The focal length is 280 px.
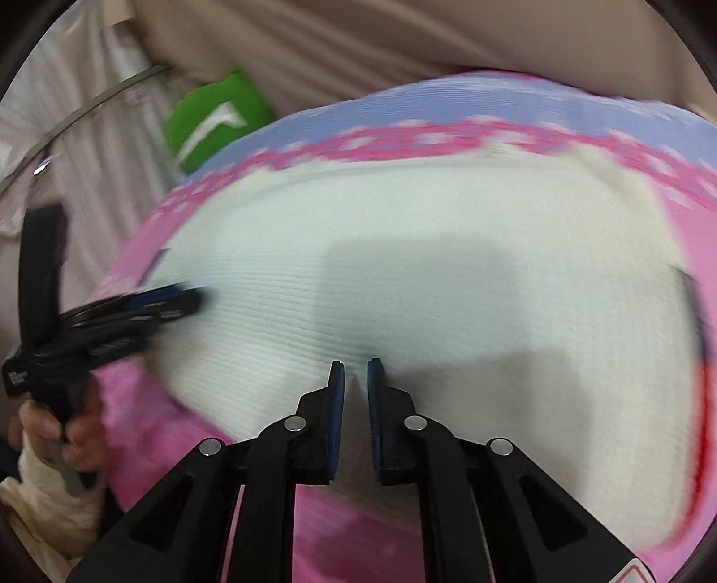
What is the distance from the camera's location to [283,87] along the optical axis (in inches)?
22.44

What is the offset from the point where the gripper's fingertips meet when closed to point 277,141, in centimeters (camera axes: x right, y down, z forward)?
(-16.0, -35.0, 34.6)

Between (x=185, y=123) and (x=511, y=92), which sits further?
(x=185, y=123)

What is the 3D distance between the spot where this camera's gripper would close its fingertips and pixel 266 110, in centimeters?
83.4

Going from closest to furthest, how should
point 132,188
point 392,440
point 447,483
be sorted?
point 447,483 → point 392,440 → point 132,188

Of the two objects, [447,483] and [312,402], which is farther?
[312,402]

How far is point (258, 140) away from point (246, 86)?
285 millimetres

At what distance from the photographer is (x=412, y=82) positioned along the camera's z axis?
484mm

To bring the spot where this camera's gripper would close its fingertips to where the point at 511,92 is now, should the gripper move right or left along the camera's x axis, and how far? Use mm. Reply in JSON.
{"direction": "right", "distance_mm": 269}

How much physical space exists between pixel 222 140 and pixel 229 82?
0.201 meters

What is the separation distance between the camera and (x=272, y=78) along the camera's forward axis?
54.7 cm

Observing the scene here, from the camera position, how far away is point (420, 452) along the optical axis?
0.219 ft

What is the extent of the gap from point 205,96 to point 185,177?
282mm

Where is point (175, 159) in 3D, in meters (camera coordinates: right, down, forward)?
(-0.593, -0.452, 0.679)

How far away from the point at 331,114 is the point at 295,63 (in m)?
0.268

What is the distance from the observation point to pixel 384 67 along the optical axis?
46.6cm

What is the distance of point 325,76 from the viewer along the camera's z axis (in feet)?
1.718

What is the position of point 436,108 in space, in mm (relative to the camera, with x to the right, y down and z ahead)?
(127, -296, 346)

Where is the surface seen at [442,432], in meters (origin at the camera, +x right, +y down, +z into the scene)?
(0.025, 0.039, 0.069)

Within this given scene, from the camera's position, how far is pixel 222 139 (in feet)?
2.158

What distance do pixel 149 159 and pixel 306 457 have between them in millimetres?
1008

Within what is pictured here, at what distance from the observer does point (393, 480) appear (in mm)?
63

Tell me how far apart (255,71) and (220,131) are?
0.212m

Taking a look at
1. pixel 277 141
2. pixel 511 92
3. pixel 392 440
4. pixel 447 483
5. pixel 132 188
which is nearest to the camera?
pixel 447 483

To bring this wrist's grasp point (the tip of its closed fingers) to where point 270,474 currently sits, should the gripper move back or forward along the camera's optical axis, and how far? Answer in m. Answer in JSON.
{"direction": "back", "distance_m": 0.074}

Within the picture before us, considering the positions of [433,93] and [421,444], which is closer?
[421,444]

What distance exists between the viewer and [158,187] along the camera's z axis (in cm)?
68.8
